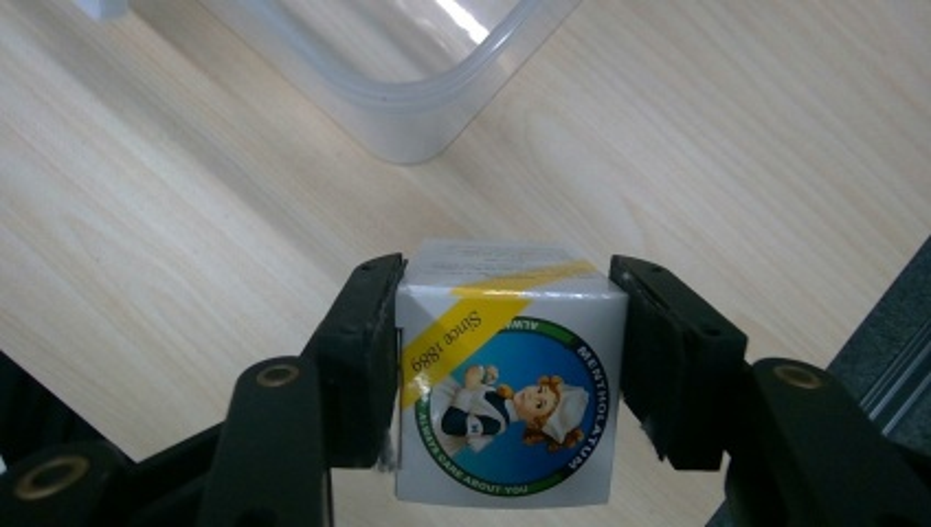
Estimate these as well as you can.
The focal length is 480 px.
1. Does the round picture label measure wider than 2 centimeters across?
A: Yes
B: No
A
